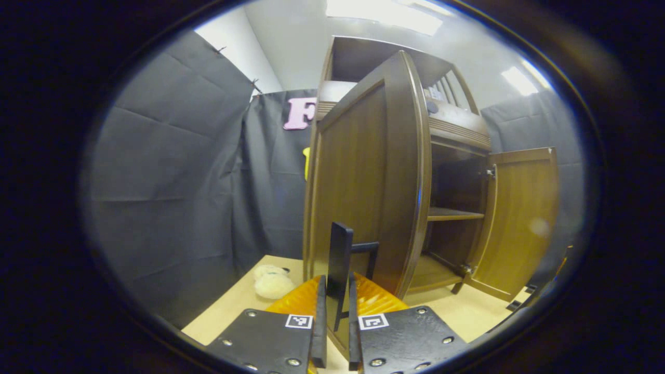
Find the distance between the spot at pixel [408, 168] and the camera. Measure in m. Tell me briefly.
The spot at pixel [408, 168] is at a depth of 0.106 m.
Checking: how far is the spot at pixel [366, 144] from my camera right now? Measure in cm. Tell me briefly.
The distance from the camera to the spot at pixel [366, 144] is 16.0 cm.
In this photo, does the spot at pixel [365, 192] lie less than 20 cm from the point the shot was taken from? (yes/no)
Yes
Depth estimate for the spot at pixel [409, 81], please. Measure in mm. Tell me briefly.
Along the camera's viewing axis, the spot at pixel [409, 81] is 95 mm out.
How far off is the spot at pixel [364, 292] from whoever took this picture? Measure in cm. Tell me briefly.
The z-distance from the camera to the spot at pixel [364, 292] is 8.7 cm.
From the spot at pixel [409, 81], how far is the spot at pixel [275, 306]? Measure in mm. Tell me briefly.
distance from the spot at pixel [409, 81] to the spot at pixel [275, 306] is roughly 200 mm
